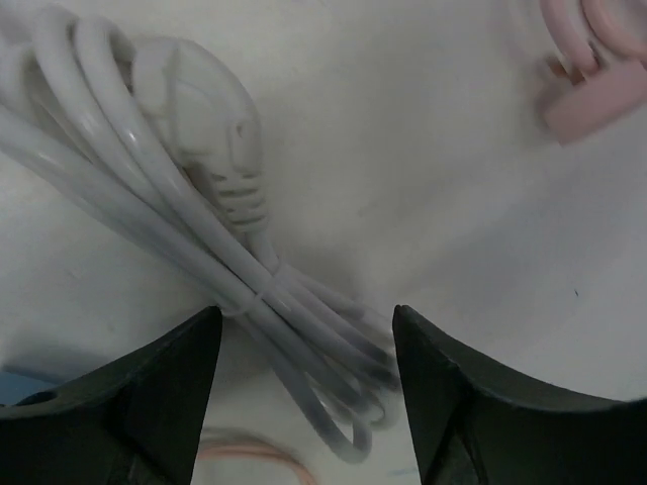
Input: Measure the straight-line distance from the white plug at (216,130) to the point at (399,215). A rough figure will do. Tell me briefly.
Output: Just about 0.09 metres.
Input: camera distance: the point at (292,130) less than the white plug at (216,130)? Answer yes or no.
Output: No.
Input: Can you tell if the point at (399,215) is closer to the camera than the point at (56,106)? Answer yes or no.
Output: No.
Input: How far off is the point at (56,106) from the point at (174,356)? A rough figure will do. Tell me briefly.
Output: I'd say 0.07 metres.
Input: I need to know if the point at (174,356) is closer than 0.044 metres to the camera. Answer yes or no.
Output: No.
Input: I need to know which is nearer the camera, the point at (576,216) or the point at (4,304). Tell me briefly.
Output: The point at (4,304), by the look of it.
